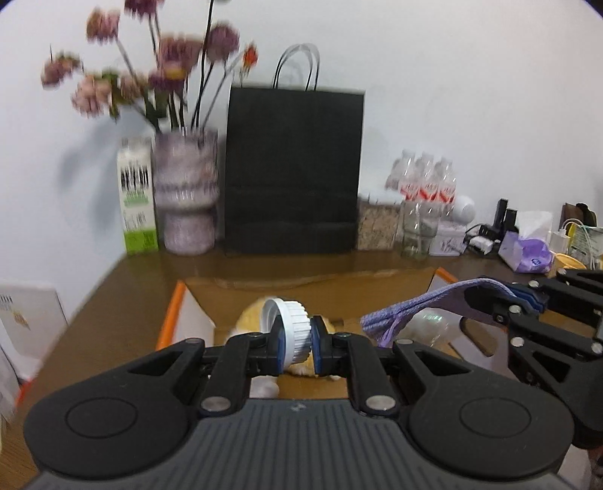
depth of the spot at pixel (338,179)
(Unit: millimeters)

The spot at pixel (338,179) sits about 517 mm away.

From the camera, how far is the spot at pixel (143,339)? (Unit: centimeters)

Estimated at 29.3 cm.

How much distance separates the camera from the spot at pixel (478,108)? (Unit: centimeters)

Close to 60.1 cm.

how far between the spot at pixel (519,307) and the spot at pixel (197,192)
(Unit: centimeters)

Somewhere around 49.7 cm.

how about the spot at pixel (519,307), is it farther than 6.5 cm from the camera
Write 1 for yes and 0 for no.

1

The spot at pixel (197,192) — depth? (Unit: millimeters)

I'd estimate 482 mm.

